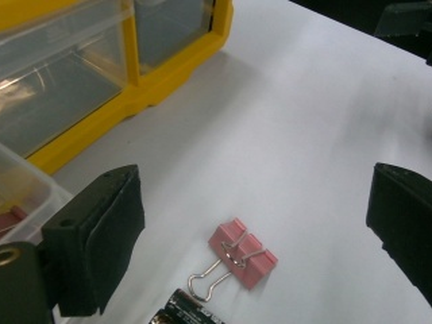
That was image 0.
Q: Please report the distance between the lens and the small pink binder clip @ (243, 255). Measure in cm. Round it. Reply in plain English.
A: Its depth is about 18 cm.
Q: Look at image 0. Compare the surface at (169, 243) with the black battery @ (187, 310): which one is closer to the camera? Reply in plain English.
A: The black battery @ (187, 310) is closer.
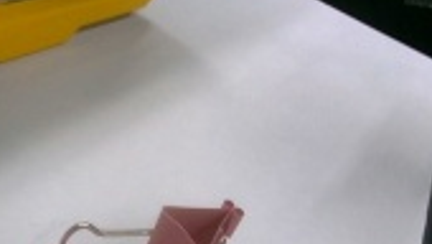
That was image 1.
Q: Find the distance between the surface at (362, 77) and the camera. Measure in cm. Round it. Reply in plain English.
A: It's roughly 40 cm from the lens.
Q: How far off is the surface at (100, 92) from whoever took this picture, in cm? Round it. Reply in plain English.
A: 28 cm or so.
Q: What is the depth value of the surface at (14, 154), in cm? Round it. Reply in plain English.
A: It's roughly 22 cm from the lens.
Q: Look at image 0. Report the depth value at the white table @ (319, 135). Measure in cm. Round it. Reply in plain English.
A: Depth: 28 cm.
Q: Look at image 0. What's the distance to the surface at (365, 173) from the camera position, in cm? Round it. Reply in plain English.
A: The camera is 26 cm from the surface at (365, 173).
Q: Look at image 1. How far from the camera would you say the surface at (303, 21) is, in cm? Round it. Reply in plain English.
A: That's 45 cm.
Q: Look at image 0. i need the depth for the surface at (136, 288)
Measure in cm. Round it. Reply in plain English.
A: I'd say 18 cm.
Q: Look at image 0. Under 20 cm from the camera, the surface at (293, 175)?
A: no
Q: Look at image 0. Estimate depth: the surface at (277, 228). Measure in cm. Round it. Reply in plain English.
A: 22 cm from the camera.
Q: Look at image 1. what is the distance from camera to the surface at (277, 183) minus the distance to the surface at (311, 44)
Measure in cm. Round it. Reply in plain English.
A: Approximately -14 cm.
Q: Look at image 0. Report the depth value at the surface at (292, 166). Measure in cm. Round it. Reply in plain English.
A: Around 25 cm.
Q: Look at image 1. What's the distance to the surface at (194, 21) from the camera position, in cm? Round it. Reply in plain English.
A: Depth: 38 cm.
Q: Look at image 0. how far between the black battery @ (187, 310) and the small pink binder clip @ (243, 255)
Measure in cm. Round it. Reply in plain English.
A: Somewhere around 5 cm.
